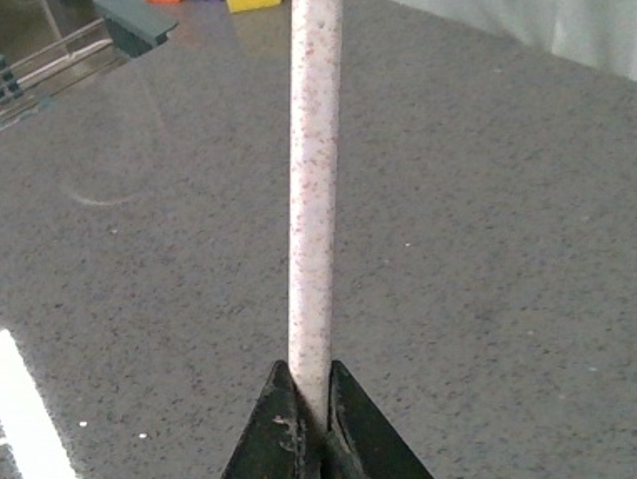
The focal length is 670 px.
Is the point at (0, 102) less than 100 cm away from where the picture was taken? (yes/no)

yes

Please identify which of the point at (199, 476) and the point at (589, 161) is nearest the camera.

the point at (199, 476)

Can you tell how far the point at (397, 147) is from the camera?

approximately 51.4 cm

How far would I have to move to get from the point at (354, 443) to the point at (589, 161) in a straight line?

approximately 42.8 cm

How far does the point at (471, 122) sit from the point at (0, 102)?

approximately 57.8 cm

I need to know: is the point at (471, 122) nearer the camera than the point at (614, 192) is? (yes/no)

no

